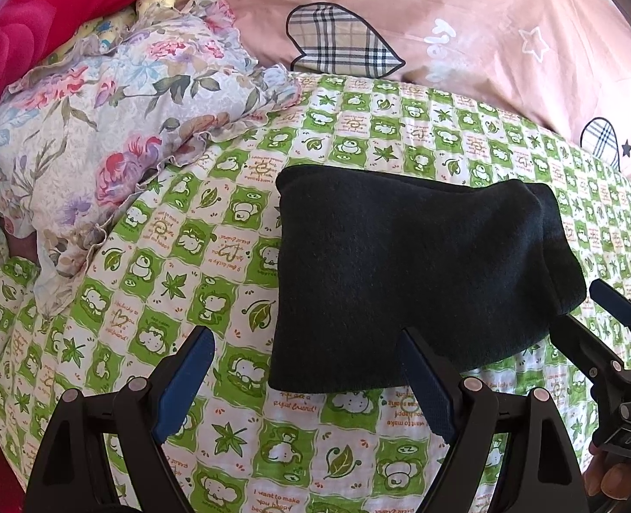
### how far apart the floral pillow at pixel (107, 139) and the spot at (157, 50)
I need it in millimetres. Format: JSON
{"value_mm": 137}

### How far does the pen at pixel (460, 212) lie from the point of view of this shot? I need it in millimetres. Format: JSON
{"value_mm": null}

